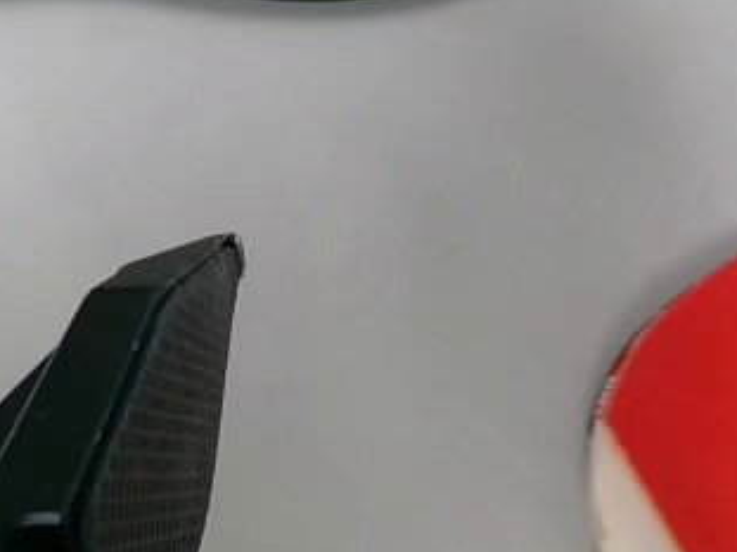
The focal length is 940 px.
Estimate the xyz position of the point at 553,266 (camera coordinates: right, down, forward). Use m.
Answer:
(0.050, -0.003, 0.252)

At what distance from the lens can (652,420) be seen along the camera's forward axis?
0.24 metres

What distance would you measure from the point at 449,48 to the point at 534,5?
3.1cm

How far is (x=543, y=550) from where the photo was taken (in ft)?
0.77

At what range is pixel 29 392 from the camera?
0.07m

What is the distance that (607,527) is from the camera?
23.7cm

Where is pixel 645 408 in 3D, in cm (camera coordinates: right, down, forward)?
(7.1, 3.4, 24.1)

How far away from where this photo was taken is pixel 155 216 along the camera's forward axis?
23.8cm

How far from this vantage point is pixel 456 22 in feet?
0.87

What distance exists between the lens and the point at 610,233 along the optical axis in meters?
0.26

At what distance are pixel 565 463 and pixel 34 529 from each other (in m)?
0.19

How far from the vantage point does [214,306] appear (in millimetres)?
97

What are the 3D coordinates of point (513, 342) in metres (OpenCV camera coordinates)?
(0.038, 0.017, 0.244)

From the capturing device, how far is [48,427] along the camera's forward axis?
69mm
